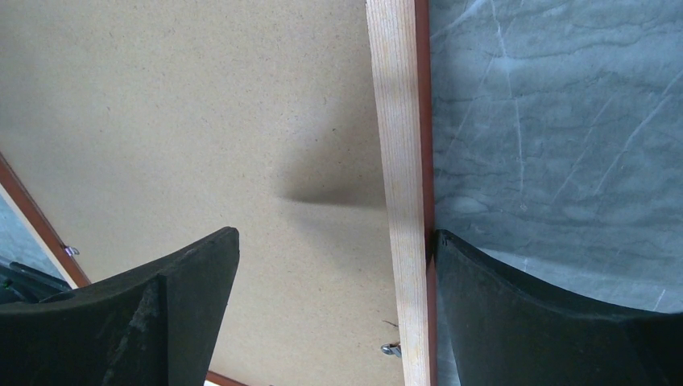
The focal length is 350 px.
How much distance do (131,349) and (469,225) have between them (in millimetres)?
123

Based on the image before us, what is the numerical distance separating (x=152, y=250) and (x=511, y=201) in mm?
238

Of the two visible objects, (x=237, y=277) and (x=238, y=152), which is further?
(x=237, y=277)

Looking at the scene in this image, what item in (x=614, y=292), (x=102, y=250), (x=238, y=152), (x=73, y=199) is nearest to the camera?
(x=614, y=292)

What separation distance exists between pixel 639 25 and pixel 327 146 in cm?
10.6

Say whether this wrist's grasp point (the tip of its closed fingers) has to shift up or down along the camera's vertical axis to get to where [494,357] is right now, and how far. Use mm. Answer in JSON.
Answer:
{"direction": "down", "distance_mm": 23}

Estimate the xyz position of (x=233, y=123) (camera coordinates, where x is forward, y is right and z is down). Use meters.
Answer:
(0.161, -0.053, -0.031)

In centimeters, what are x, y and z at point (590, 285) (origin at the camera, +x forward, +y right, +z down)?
(13.8, 9.7, 3.8)

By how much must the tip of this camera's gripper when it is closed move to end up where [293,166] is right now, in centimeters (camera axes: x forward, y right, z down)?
(1.1, -1.9, -3.0)

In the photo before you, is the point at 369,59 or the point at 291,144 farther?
the point at 291,144

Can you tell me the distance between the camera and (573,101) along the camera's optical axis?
0.354 feet

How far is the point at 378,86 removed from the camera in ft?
0.381

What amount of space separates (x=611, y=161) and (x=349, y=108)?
3.58 inches

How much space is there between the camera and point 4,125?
23.8 cm

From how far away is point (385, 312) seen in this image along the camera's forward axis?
0.188 meters

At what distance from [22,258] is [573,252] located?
1.796ft

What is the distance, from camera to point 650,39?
94mm

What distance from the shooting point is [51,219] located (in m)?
0.290

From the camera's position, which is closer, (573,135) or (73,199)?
(573,135)

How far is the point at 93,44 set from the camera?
16.7cm

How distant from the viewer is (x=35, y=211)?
0.287m

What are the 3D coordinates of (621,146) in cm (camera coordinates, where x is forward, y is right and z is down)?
(10.9, 8.6, -1.4)

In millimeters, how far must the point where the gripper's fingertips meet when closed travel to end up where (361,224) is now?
19

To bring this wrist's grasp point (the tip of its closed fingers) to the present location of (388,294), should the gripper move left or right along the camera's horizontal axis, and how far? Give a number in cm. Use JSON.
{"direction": "right", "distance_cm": 2.7}

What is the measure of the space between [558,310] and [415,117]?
2.84 inches

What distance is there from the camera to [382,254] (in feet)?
0.551

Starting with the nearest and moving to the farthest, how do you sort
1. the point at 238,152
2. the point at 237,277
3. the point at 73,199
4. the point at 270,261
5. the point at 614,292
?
1. the point at 614,292
2. the point at 238,152
3. the point at 270,261
4. the point at 237,277
5. the point at 73,199
